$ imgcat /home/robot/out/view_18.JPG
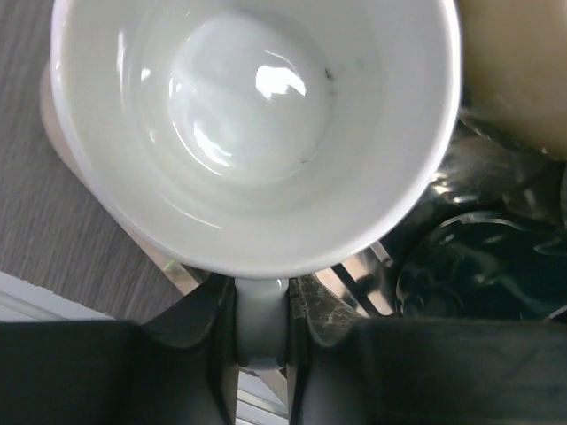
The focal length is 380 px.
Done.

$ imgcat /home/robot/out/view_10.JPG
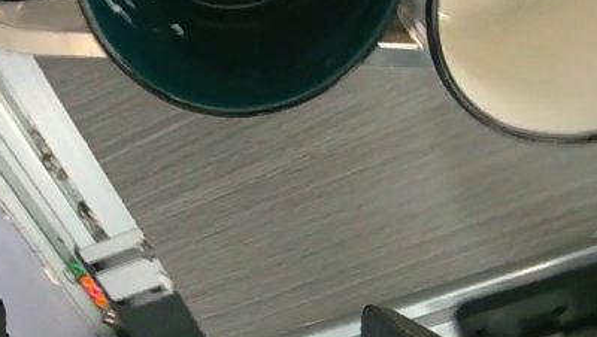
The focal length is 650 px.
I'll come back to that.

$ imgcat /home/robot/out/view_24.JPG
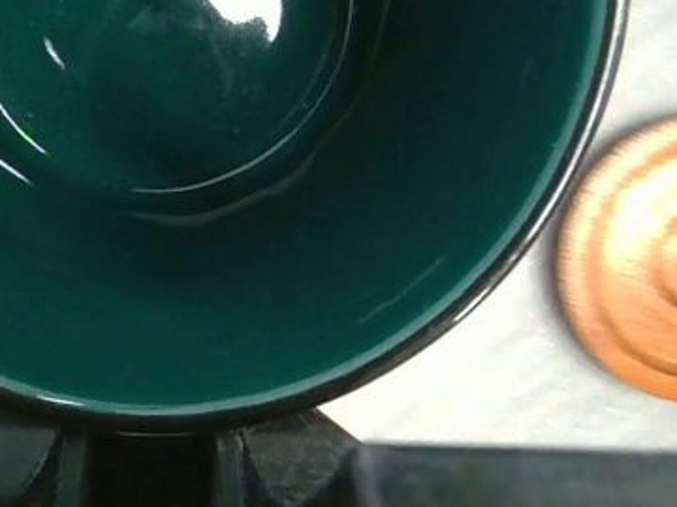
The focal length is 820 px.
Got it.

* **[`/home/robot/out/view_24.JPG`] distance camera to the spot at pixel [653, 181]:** 13.1 inches
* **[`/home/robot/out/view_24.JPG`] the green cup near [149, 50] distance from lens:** 5.5 inches
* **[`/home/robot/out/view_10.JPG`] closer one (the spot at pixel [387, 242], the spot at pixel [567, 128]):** the spot at pixel [567, 128]
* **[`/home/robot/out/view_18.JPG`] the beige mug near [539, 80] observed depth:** 3.8 inches
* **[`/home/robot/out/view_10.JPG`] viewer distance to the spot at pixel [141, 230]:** 12.9 inches
